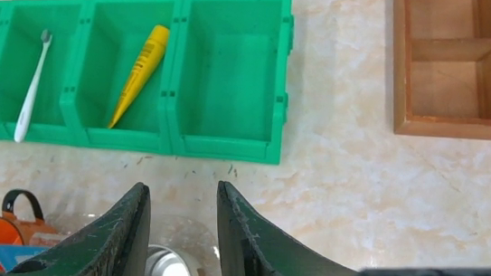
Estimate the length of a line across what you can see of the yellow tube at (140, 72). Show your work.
Actual size ≈ 14.5 cm
Opposite edges: (111, 127), (166, 27)
Size in the image = √((166 - 111)² + (127 - 27)²) = 114 px
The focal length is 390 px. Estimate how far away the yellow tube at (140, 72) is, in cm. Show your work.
Depth = focal length × actual size / size in the image = 390 × 14.5 / 114 = 49.6 cm
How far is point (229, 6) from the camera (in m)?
0.44
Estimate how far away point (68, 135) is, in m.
0.48
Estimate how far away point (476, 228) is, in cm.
38.4
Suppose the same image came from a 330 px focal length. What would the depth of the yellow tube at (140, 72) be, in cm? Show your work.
Depth = focal length × actual size / size in the image = 330 × 14.5 / 114 = 42.0 cm
